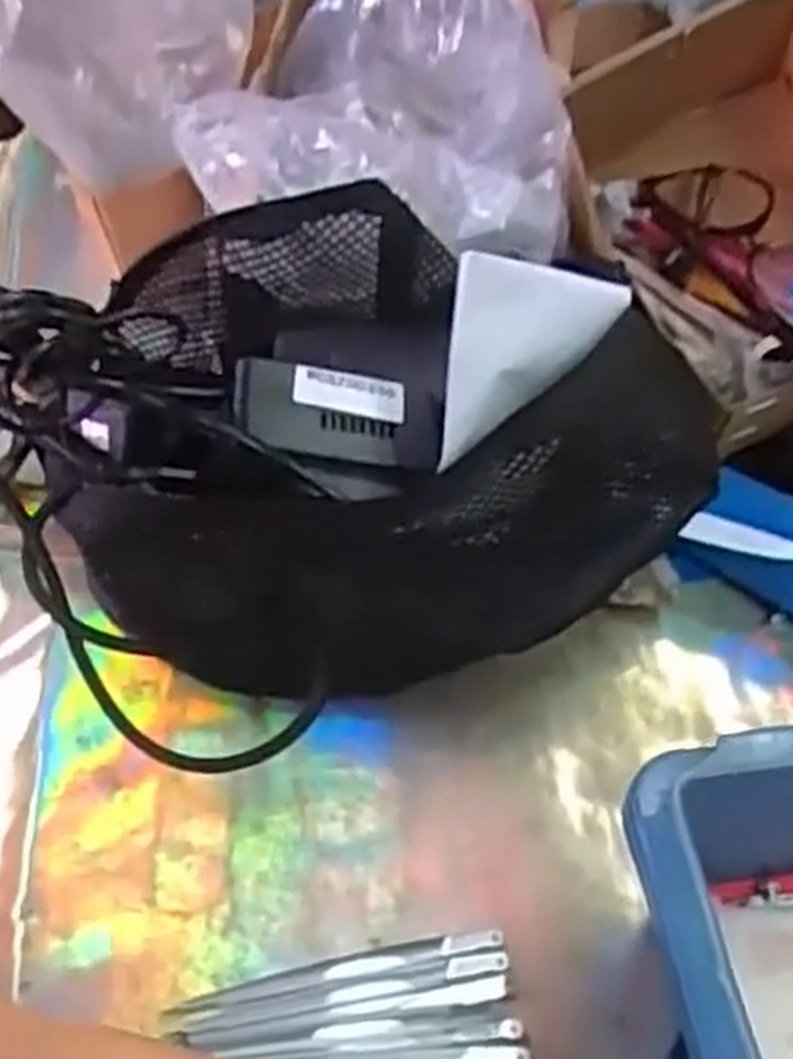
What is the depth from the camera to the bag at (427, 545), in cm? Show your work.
Edges: (67, 497), (711, 497)
Actual size across the line of sight ≈ 24.3 cm
Size in pixels = 711 - 67 = 644 px
Focal length ≈ 1140 px
Distance from the camera = focal length × actual size / size in pixels = 1140 × 24.3 / 644 = 43.0 cm
